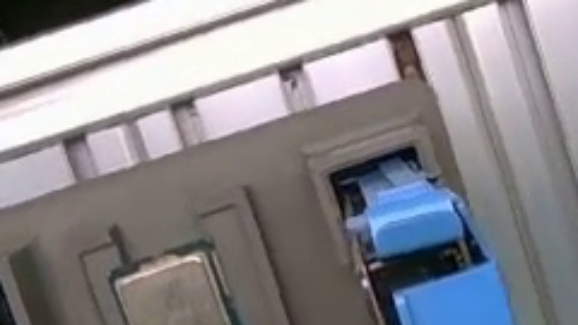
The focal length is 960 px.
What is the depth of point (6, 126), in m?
0.333
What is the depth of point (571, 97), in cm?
33.5
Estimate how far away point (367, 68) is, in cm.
33.3
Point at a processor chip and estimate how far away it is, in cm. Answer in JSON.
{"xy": [177, 314], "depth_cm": 31.9}
